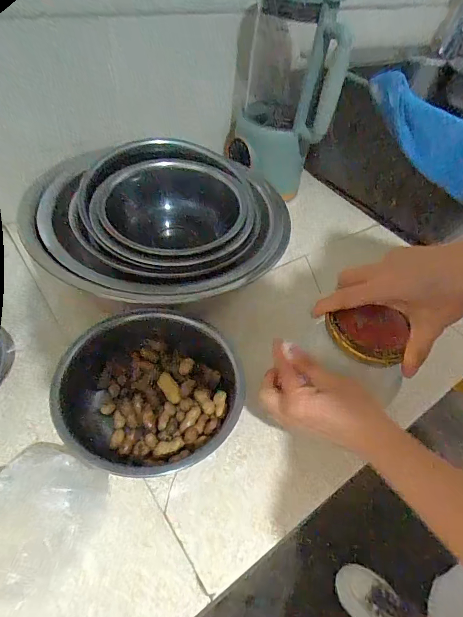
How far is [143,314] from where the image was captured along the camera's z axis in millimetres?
436

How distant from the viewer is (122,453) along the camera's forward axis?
1.271 feet

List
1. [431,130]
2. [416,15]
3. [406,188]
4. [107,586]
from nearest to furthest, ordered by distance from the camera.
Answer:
[107,586] < [431,130] < [406,188] < [416,15]

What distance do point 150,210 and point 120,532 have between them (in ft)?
1.351

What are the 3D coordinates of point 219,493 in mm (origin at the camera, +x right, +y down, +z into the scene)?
(-12, 186, 381)

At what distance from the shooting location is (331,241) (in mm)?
702

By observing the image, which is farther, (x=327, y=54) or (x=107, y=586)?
(x=327, y=54)

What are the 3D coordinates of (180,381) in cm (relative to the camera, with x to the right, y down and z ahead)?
(-5.7, 8.2, 42.3)

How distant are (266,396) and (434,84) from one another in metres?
0.959

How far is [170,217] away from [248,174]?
0.468 feet

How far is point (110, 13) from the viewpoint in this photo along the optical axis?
56.4 centimetres

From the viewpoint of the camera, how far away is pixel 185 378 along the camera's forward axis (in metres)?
0.427

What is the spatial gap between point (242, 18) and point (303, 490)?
2.344ft

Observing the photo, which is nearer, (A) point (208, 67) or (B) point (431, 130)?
(B) point (431, 130)

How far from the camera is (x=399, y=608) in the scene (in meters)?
0.802

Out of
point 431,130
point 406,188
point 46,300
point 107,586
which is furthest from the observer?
point 406,188

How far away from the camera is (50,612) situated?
0.304 metres

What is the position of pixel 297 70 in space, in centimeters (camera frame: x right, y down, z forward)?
(12.0, -43.3, 68.6)

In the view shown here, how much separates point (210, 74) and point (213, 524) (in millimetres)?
727

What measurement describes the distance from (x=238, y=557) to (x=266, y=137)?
629 millimetres

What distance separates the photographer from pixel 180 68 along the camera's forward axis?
0.684 meters

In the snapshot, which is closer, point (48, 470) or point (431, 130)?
point (48, 470)

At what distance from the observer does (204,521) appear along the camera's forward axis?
0.362 metres
